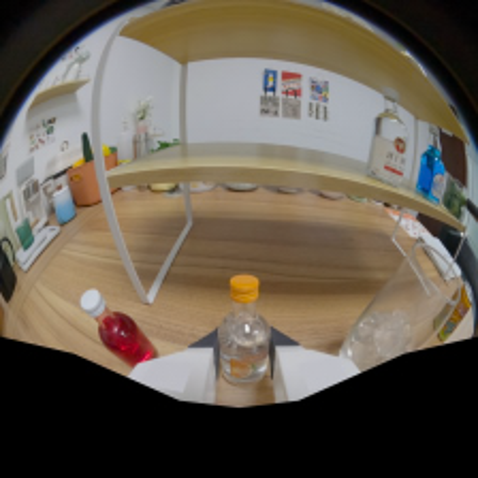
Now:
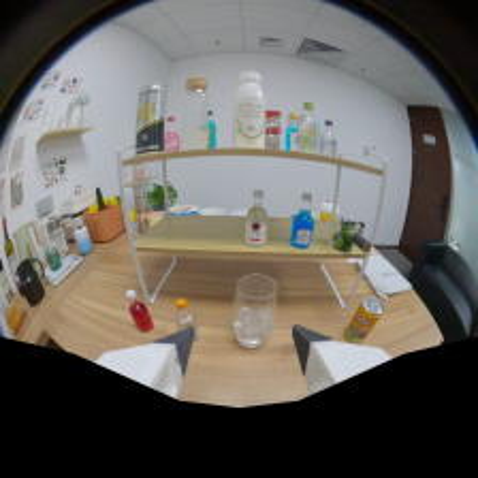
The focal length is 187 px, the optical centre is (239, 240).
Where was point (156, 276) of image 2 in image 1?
[159, 248]
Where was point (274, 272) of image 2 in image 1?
[345, 242]
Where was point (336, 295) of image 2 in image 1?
[419, 279]
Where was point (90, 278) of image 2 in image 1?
[63, 256]
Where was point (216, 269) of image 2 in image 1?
[260, 236]
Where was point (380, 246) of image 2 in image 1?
hidden
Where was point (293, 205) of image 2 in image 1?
hidden
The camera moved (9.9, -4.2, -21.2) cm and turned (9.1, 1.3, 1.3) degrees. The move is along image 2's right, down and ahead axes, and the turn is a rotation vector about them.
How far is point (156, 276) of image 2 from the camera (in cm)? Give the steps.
Same point in image 1: (159, 248)
Lens distortion: too large to triangulate
Estimated depth: about 50.2 cm
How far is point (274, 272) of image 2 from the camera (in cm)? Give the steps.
Same point in image 1: (345, 242)
Lens distortion: too large to triangulate
Estimated depth: about 54.0 cm
